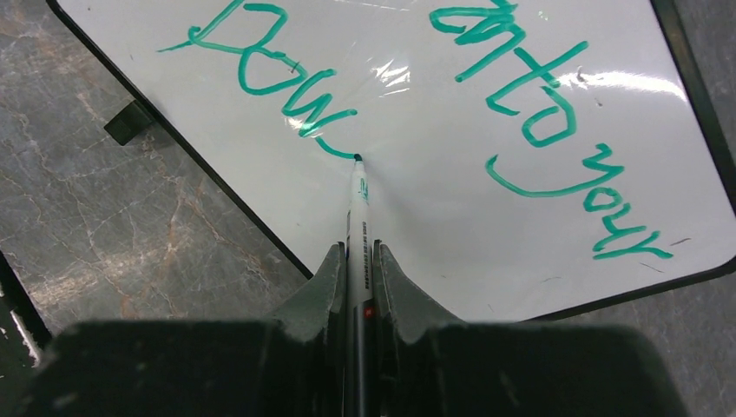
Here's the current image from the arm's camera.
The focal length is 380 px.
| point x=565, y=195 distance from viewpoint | 0.169 m. |
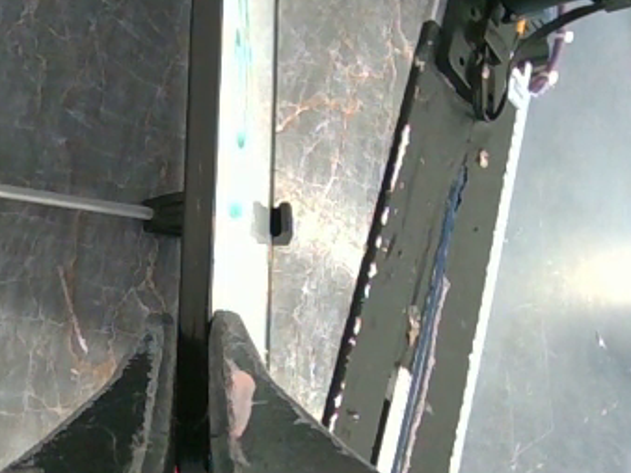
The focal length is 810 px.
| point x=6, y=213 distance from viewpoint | 0.275 m. |
